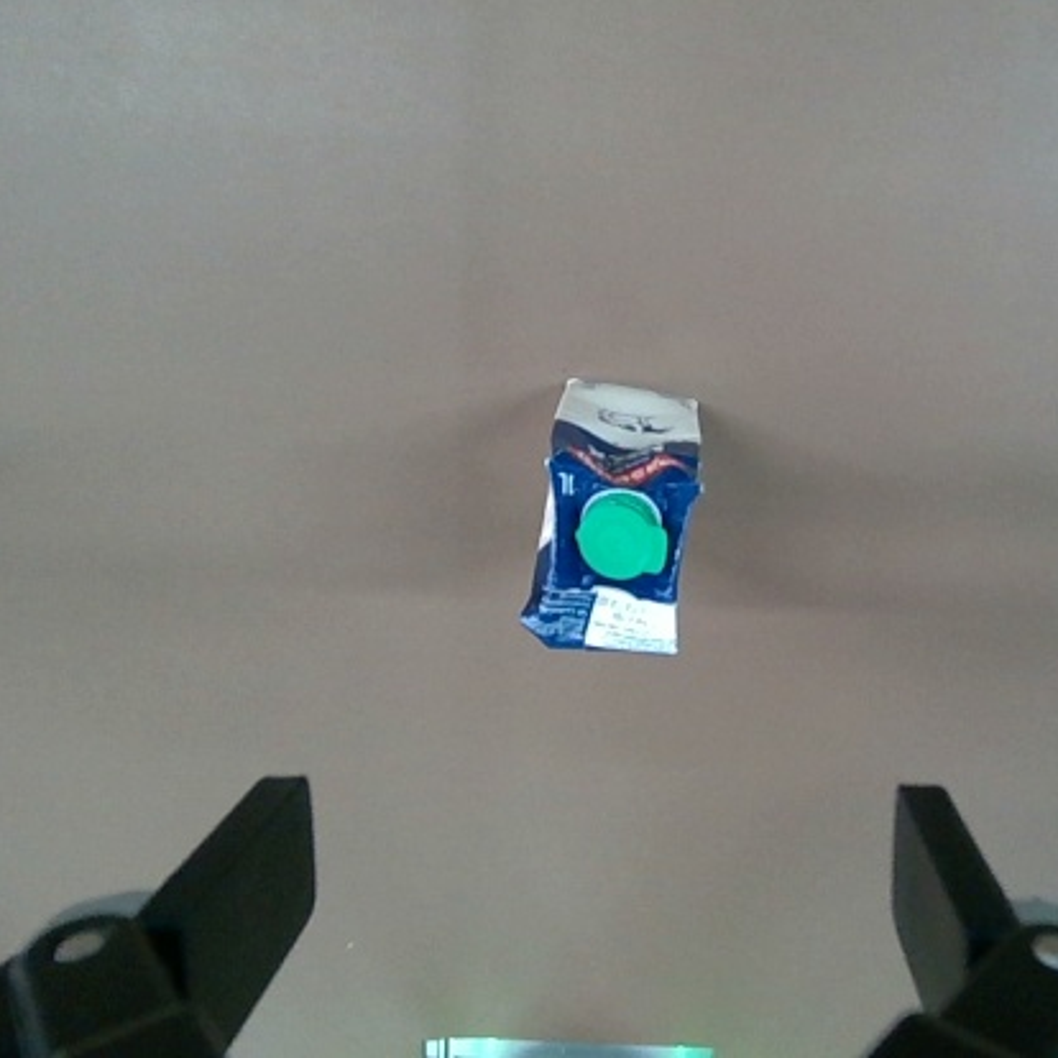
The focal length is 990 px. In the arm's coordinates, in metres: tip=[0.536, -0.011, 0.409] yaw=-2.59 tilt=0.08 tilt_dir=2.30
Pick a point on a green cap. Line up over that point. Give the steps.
Green cap: at (617, 535)
Going straight down, the gripper lands at: (636, 481)
Offset right in the image ≈ -0.007 m
Offset up in the image ≈ -0.017 m
Image right, in the arm's axes = (cos(yaw), sin(yaw)) = (cos(-2.59), sin(-2.59)) = (-0.852, -0.524)
Image up, in the arm's axes = (-sin(yaw), cos(yaw)) = (0.524, -0.852)
Move = offset right × image right + offset up × image up = -0.007 × (-0.852, -0.524) + (-0.017) × (0.524, -0.852) = (-0.003, 0.018) m
Goal = tip + move = (0.536, -0.011) + (-0.003, 0.018) = (0.533, 0.007) m
Length of the move = √((-0.003)² + 0.018²) = 0.018 m
Already lined up (within 0.02 m)? 0.018 < 0.02, so yes
